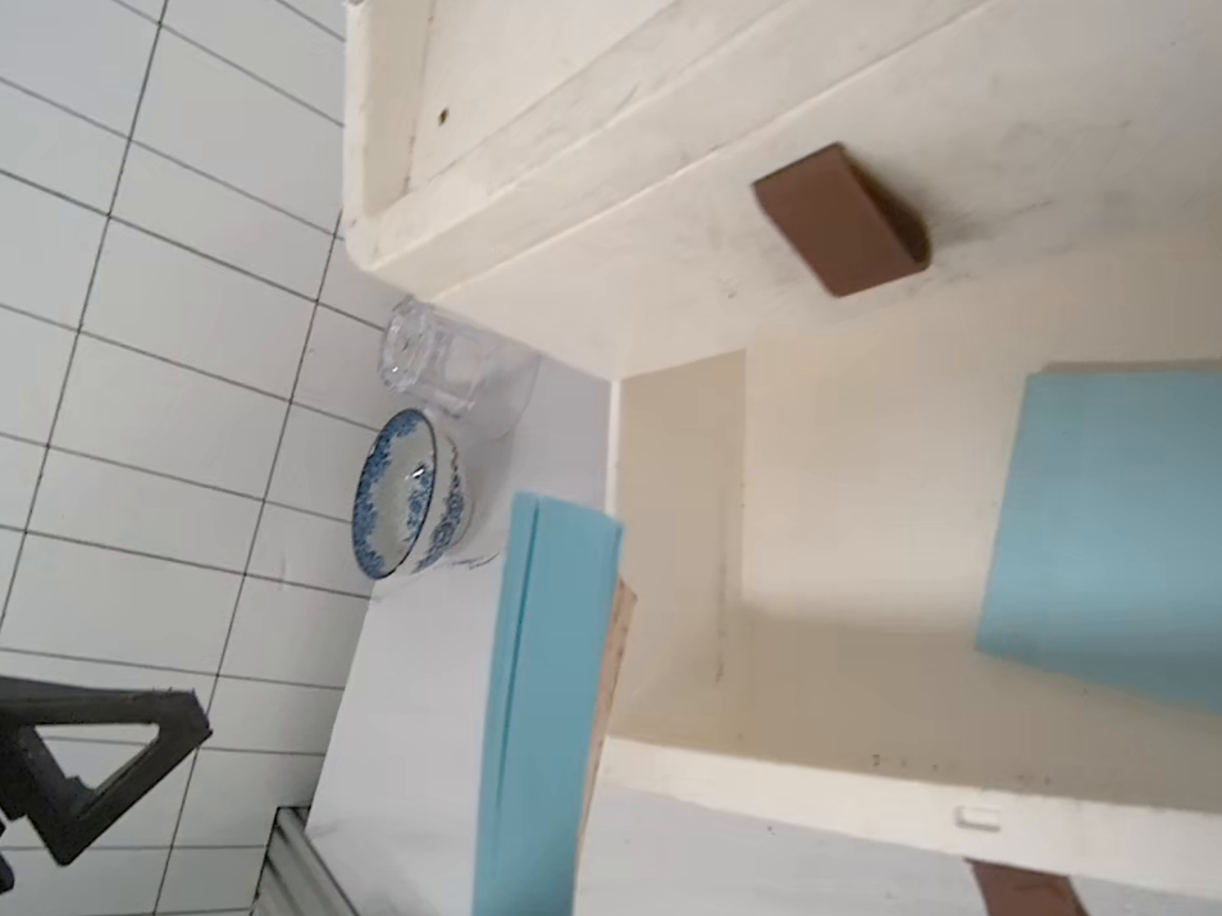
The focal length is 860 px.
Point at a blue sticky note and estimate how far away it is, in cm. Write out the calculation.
Position in the image: (1179, 580)
Endpoints: (1156, 697), (1219, 370)
Size in the image = sqrt((1219 - 1156)^2 + (697 - 370)^2) = 333 px
Actual size ≈ 7.7 cm
Depth = focal length * actual size / size in the image = 860 * 7.7 / 333 = 19.9 cm
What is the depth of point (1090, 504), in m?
0.23
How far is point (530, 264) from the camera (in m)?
0.23
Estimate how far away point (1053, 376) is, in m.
0.24
